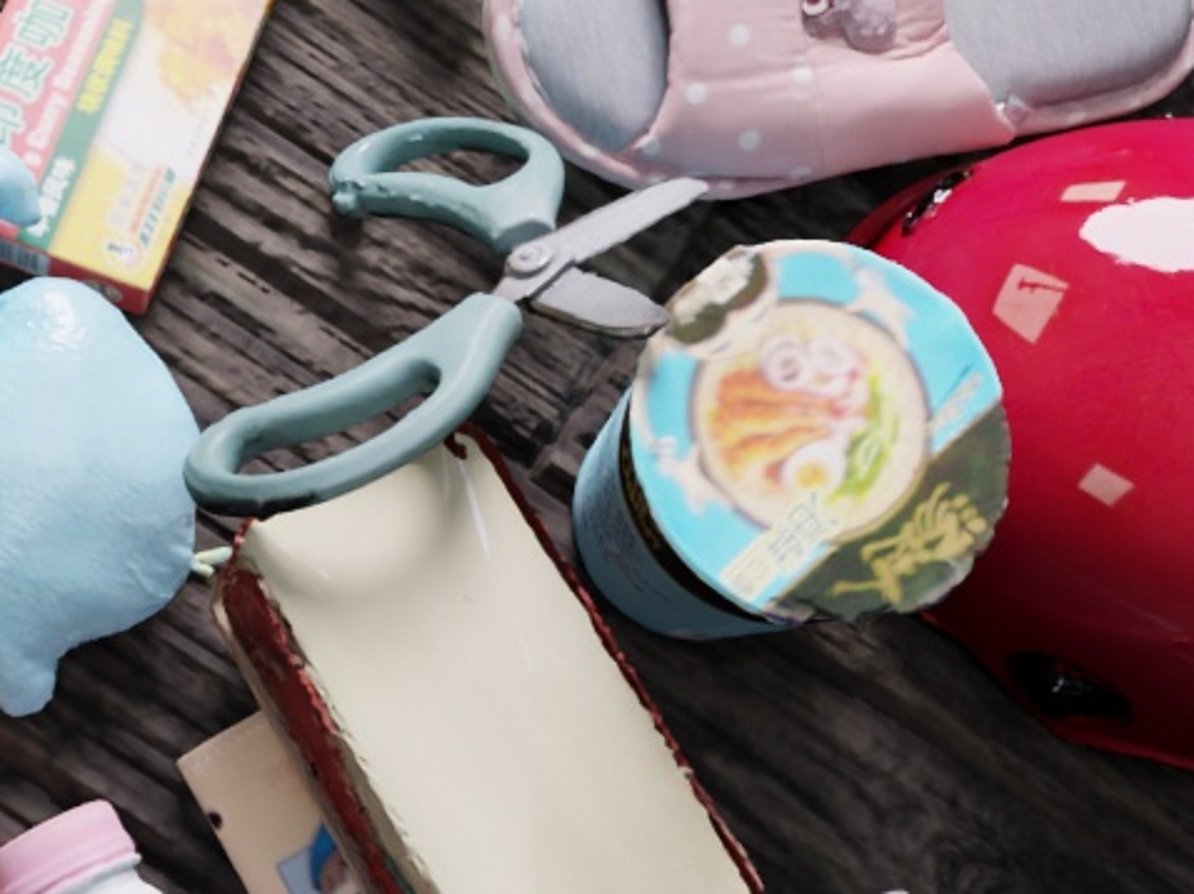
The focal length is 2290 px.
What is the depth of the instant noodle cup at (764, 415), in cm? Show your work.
Edges: (582, 458), (1011, 458)
Physical size across the view: about 12.7 cm
Size in pixels = 1011 - 582 = 429 px
Depth = focal length * physical size / size in pixels = 2290 * 12.7 / 429 = 67.8 cm
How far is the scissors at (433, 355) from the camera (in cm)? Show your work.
Edges: (185, 474), (708, 190)
Physical size across the view: about 17.4 cm
Size in pixels = sqrt((708 - 185)^2 + (474 - 190)^2) = 595 px
Depth = focal length * physical size / size in pixels = 2290 * 17.4 / 595 = 67.0 cm
